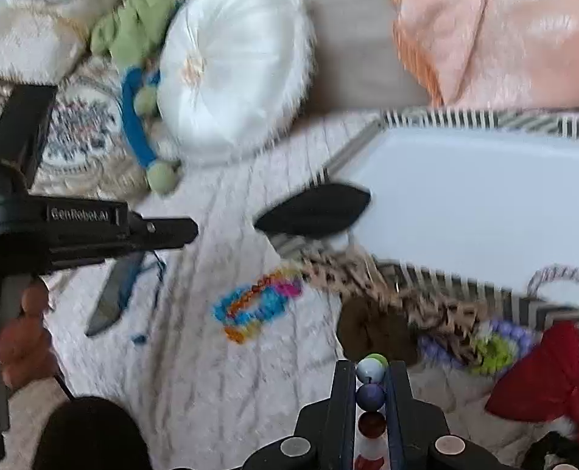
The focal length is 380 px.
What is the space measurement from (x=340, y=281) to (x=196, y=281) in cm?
21.2

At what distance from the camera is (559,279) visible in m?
0.202

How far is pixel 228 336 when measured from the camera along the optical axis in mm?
309

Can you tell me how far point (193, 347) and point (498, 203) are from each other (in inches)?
11.72

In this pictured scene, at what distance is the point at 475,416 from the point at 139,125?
794 mm

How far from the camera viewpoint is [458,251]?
266 mm

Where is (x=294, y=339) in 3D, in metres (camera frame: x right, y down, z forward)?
(0.003, 0.079, 0.278)

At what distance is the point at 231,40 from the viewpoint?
22.04 inches

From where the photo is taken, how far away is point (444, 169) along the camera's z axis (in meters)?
0.354

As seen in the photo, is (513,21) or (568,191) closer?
(568,191)

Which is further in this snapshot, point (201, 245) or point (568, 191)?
point (201, 245)

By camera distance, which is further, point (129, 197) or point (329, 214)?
point (129, 197)

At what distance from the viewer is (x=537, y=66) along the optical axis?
1.153ft

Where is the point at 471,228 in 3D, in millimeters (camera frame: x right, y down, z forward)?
(145, -7, 277)

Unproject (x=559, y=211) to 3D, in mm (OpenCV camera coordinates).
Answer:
(214, -25, 246)

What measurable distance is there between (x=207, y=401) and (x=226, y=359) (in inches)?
1.53

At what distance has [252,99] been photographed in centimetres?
56.8

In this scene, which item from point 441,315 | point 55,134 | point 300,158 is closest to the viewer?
point 441,315

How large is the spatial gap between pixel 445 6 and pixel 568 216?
319 mm

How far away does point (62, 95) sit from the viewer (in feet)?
2.360

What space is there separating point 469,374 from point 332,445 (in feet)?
0.512

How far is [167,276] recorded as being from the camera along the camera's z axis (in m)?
0.421

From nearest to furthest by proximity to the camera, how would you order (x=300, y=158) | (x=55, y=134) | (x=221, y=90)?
(x=300, y=158), (x=221, y=90), (x=55, y=134)
